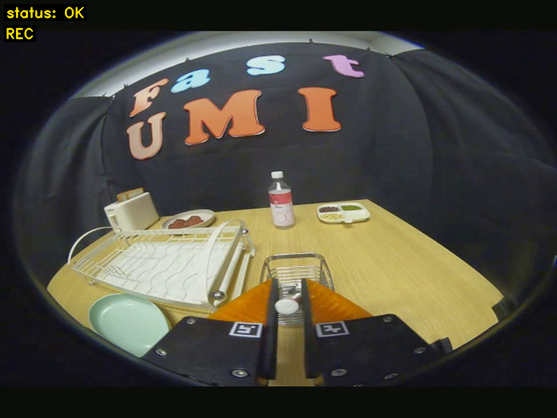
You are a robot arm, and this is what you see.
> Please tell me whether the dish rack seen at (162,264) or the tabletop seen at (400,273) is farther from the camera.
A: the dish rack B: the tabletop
A
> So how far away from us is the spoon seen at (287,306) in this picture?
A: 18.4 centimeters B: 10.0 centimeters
B
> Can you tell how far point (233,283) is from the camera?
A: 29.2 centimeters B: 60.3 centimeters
A
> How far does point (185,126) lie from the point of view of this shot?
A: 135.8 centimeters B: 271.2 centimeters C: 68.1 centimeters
C
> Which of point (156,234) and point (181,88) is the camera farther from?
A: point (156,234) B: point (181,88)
B
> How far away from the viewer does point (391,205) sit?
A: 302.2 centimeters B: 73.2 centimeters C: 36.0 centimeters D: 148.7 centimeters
B
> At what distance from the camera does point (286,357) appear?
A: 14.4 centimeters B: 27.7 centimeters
A
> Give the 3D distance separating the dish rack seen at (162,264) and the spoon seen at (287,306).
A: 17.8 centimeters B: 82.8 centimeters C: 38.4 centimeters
C
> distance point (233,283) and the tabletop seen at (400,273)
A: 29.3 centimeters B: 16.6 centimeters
A
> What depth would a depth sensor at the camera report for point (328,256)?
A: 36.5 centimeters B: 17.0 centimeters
A
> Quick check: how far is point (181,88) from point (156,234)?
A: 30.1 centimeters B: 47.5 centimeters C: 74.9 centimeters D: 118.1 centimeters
C
